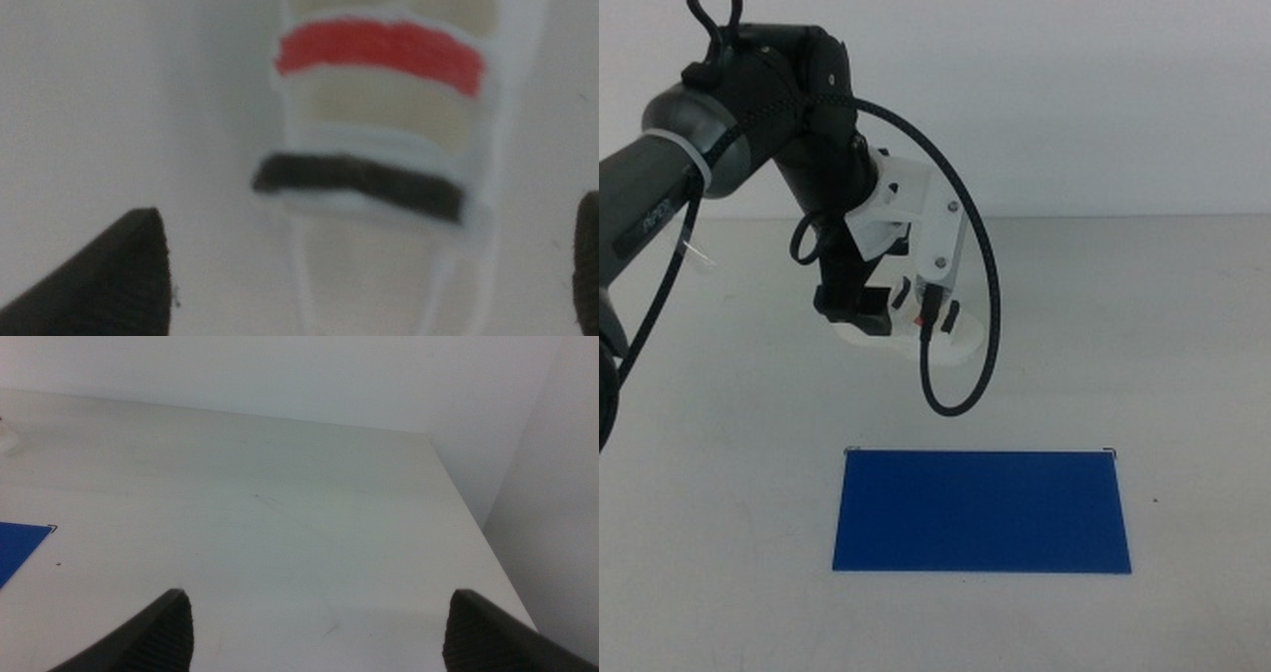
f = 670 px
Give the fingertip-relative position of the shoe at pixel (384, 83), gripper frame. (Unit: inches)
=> 0.0 inches right, 1.0 inches up, 0.6 inches forward
